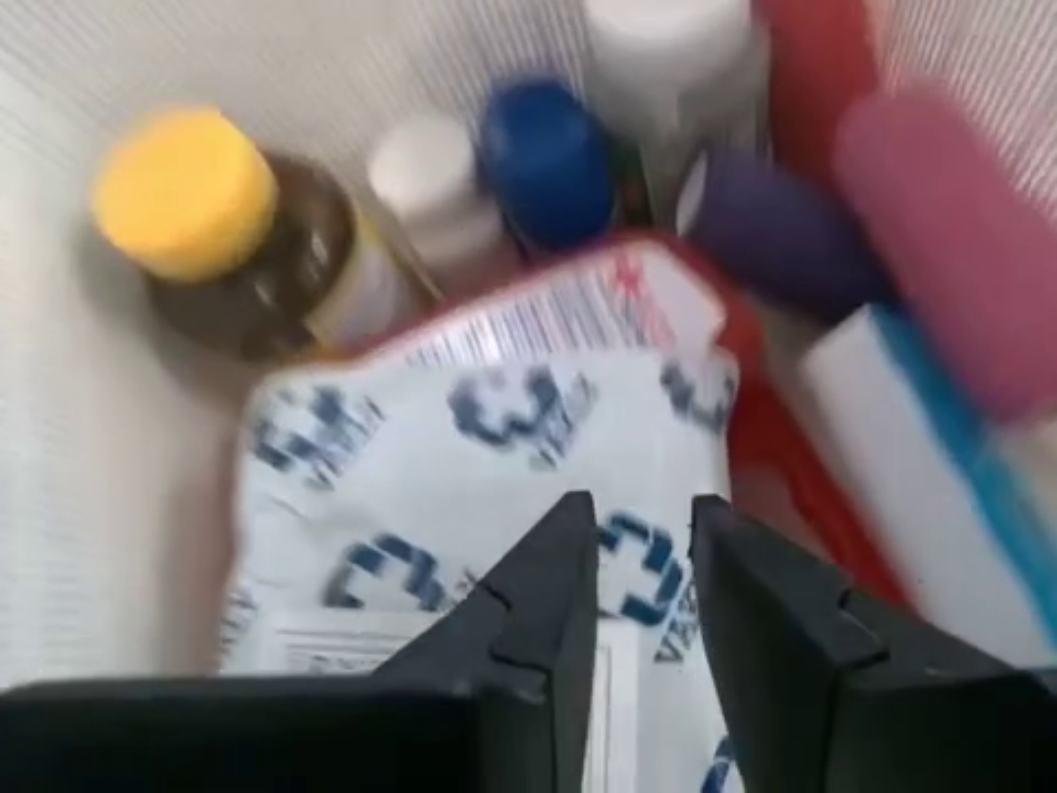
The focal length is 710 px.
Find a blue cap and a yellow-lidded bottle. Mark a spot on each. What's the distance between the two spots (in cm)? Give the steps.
Blue cap: at (545, 164), depth: about 23.2 cm
Yellow-lidded bottle: at (276, 283), depth: about 21.2 cm
Difference in the image plane: about 9.0 cm
Depth difference = 23.2 - 21.2 = 2.0 cm
Total distance = sqrt(difference in the image plane^2 + depth difference^2) = sqrt(9.0^2 + 2.0^2) = 9.2 cm
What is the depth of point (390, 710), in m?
0.04
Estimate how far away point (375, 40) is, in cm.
23.6
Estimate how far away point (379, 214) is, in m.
0.27
